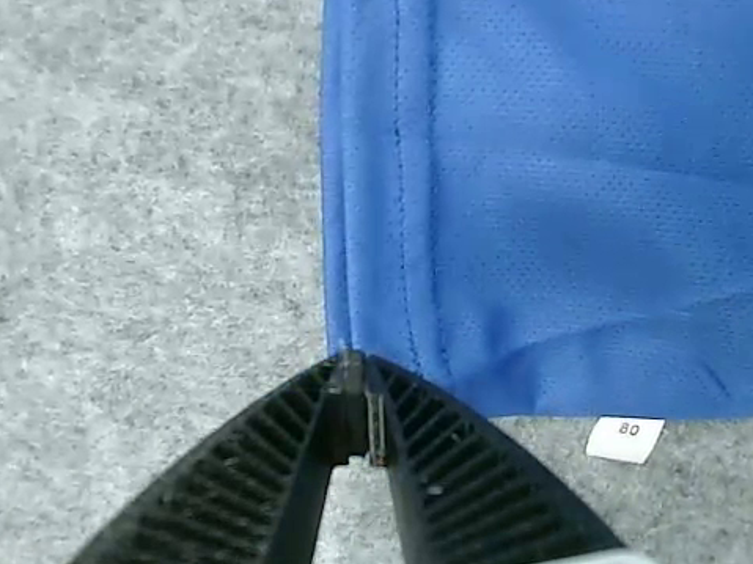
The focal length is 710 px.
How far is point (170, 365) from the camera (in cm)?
16.9
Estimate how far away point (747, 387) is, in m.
0.157
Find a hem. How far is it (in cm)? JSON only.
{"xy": [379, 194], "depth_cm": 14.3}
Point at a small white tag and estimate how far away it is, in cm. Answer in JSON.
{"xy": [628, 437], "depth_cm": 16.5}
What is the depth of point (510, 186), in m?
0.143
